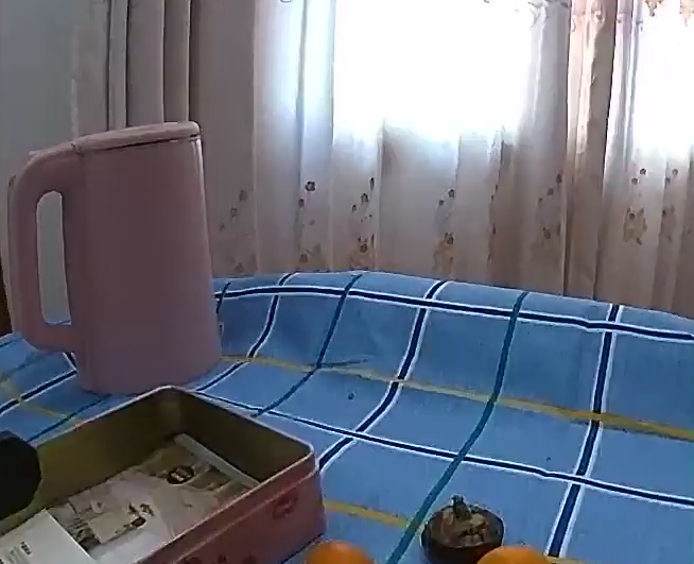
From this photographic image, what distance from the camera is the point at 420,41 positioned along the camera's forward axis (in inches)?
51.55

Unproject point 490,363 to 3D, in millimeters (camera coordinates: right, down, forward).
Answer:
(110, 63, 489)

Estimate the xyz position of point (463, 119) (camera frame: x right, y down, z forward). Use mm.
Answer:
(240, -364, 1402)

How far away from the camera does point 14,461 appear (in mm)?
138

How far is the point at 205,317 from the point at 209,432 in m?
0.177

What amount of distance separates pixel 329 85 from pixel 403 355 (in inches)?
32.03

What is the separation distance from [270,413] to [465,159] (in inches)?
41.76

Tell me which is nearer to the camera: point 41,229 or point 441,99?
point 41,229

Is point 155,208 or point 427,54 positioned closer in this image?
point 155,208

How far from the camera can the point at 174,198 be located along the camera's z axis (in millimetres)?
527

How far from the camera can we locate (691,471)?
356 mm

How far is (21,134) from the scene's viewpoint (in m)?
1.040

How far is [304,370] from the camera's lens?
548mm

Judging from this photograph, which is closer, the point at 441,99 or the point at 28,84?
the point at 28,84

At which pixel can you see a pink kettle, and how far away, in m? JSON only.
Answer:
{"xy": [120, 259], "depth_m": 0.517}

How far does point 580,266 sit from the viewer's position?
5.276 ft

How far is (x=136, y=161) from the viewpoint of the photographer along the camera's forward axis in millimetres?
501

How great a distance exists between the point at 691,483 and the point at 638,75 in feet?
5.045
